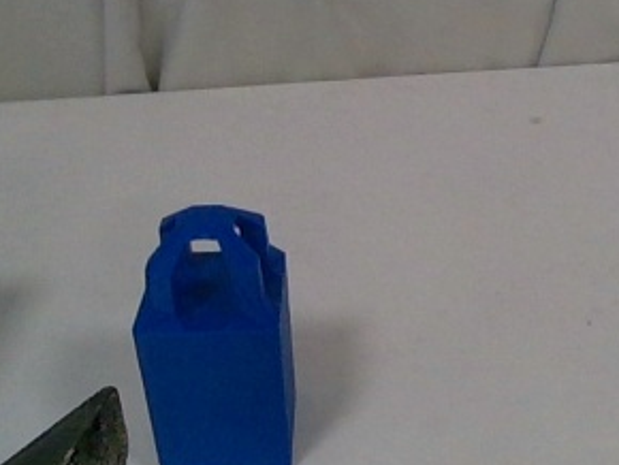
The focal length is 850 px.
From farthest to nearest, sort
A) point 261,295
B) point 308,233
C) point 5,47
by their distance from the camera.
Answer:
point 5,47 > point 308,233 > point 261,295

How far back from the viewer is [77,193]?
0.482 meters

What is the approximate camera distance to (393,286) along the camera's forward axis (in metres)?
0.394

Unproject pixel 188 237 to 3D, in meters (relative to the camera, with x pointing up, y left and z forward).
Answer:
(-0.002, 0.036, 0.264)

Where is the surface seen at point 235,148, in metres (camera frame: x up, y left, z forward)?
(0.051, 0.044, 0.521)

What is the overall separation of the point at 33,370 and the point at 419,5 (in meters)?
0.366

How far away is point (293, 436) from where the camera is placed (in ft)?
1.037

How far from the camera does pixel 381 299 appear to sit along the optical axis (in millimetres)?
386

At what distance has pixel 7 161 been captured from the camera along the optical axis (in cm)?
51.9

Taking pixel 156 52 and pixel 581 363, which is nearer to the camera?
pixel 581 363

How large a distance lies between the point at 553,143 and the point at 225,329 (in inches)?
12.30

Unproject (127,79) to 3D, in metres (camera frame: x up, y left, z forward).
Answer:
(0.104, 0.123, 0.593)

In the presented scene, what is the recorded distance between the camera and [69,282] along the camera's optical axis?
1.346 feet

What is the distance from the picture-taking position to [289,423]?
293 millimetres

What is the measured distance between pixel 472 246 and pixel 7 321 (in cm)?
21.9

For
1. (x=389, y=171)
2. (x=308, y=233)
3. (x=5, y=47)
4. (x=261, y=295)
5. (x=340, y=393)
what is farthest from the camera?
(x=5, y=47)

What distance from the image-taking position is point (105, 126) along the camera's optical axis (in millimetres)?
556

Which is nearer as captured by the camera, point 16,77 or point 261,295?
point 261,295

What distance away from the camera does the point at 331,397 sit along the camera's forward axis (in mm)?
333

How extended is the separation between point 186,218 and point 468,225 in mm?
209

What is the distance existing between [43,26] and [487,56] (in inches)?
12.04

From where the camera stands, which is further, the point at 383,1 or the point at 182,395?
the point at 383,1

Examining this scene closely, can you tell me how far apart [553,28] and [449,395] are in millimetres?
366
